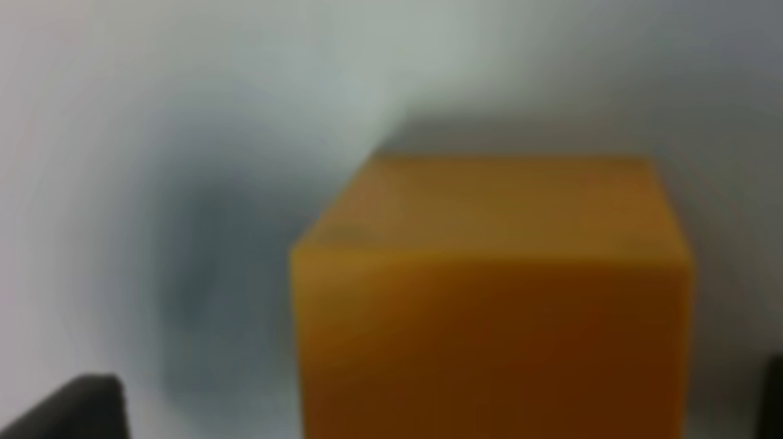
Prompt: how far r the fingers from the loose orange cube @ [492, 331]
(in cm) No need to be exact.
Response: 4

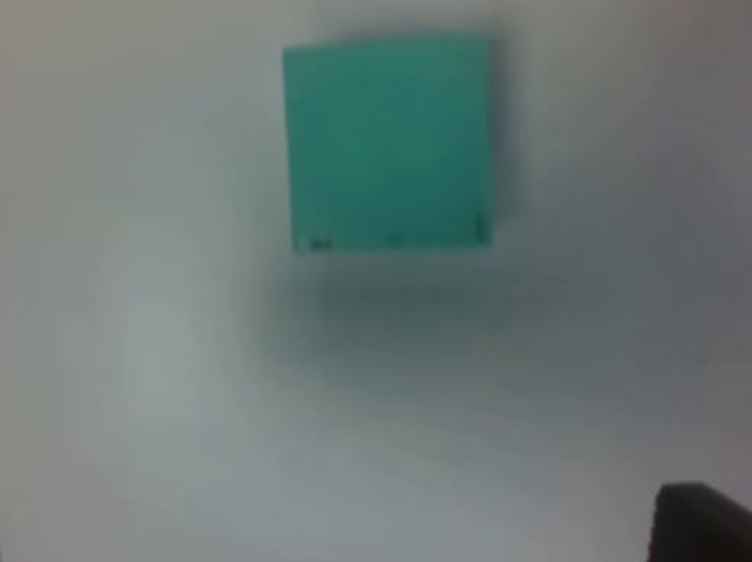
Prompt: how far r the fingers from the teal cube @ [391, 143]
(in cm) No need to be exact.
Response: 9

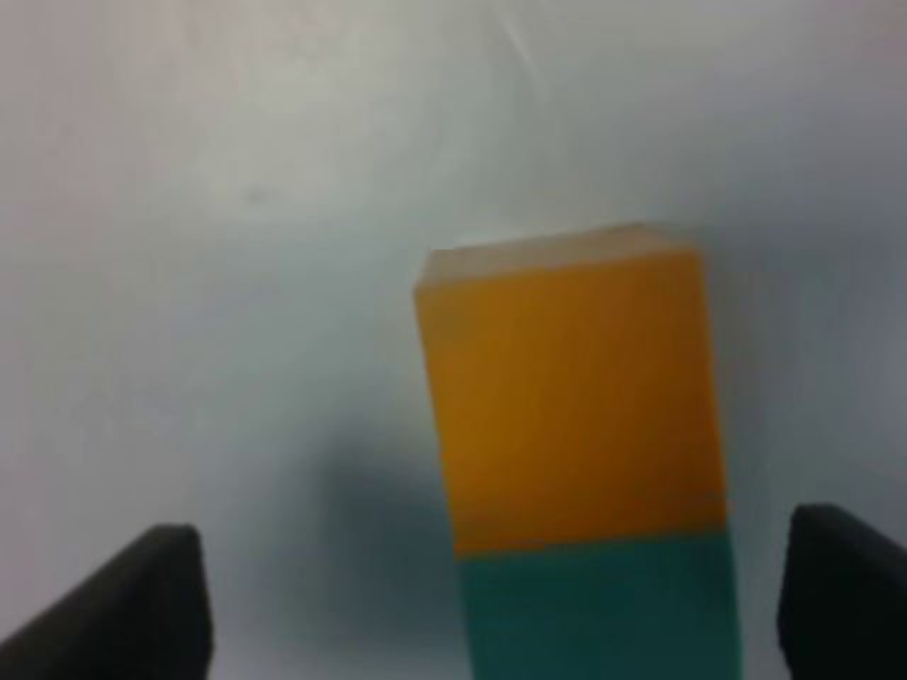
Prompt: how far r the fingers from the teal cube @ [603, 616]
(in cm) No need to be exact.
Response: 2

